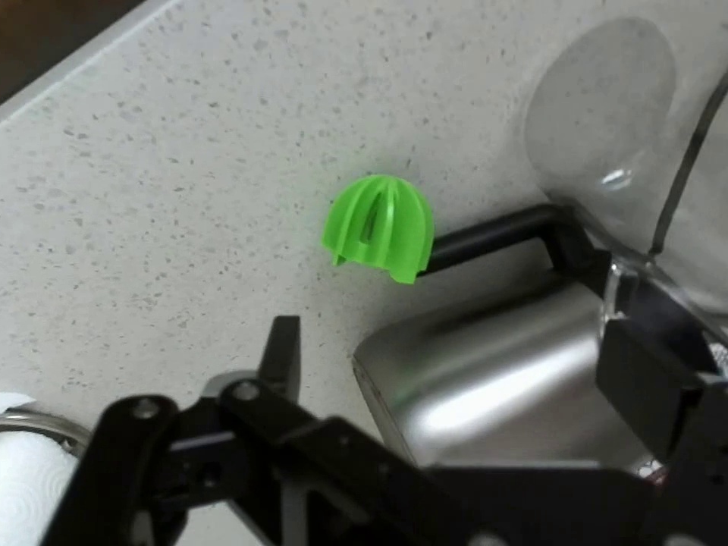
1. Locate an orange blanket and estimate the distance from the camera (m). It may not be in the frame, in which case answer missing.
missing
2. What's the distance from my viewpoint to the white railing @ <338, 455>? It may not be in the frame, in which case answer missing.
missing
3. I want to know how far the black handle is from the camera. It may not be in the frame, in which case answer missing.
The camera is 0.34 m from the black handle.
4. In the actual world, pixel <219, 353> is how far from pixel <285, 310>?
0.05 m
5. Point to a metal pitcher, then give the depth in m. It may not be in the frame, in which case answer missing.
<484, 379>, 0.32 m
